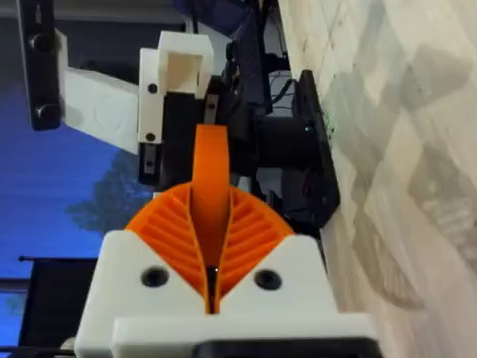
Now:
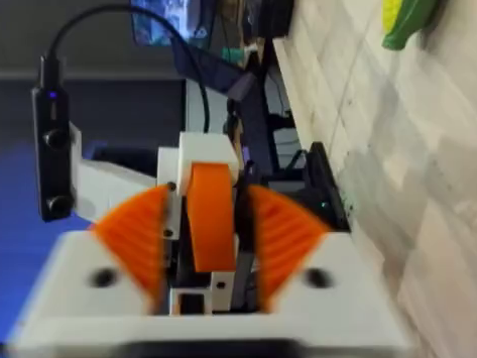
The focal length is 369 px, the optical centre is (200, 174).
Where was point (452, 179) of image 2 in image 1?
[423, 83]
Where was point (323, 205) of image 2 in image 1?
[306, 129]
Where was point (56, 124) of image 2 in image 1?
[42, 30]
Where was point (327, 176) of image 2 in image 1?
[313, 103]
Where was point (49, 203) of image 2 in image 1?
[38, 110]
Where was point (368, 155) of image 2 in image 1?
[352, 75]
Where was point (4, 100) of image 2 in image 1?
out of view
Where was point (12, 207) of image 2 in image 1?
[9, 149]
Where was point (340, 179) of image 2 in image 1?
[325, 103]
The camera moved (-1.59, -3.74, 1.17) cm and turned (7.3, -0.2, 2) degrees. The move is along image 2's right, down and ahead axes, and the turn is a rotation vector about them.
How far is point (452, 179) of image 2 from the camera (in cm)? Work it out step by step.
Same point in image 1: (423, 83)
Lens distortion: small
Corrected for the turn = (423, 83) rotated by (-7.3, 0.2, -2) degrees = (417, 124)
Shift in y = 124 - 179 = -55 px
Pixels from centre = 124 - 174 = -50 px
Depth = (focal length · move down - pixels from centre · move ahead) / shift = (369 · (-3.74) - (-50) · 1.17) / (-55) = (-1380.06 - (-58.5)) / (-55) = -1321.56 / (-55) = 24.0 cm
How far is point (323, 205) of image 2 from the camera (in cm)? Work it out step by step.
Same point in image 1: (306, 129)
Lens distortion: small
Corrected for the turn = (306, 129) rotated by (-7.3, 0.2, -2) degrees = (306, 173)
Shift in y = 173 - 205 = -32 px
Pixels from centre = 173 - 174 = -1 px
Depth = (focal length · move down - pixels from centre · move ahead) / shift = (369 · (-3.74) - (-1) · 1.17) / (-32) = (-1380.06 - (-1.17)) / (-32) = -1378.89 / (-32) = 43.1 cm
